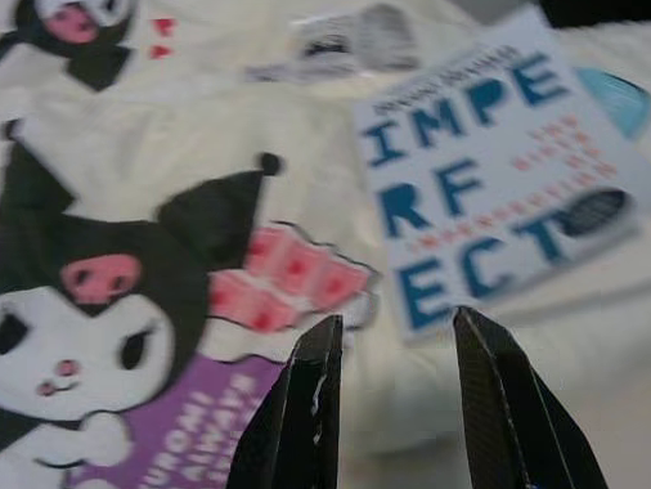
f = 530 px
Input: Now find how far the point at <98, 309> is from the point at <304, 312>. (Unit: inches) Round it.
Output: 4 in
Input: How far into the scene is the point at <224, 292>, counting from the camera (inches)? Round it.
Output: 11 in
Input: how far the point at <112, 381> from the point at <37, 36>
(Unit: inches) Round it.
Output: 17 in
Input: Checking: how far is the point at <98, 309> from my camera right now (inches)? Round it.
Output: 11 in
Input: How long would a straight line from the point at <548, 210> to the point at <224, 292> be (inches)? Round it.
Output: 7 in
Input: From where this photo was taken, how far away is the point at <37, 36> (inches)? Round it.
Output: 22 in
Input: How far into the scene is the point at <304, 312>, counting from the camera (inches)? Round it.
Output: 11 in
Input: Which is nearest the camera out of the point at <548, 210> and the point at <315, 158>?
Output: The point at <548, 210>
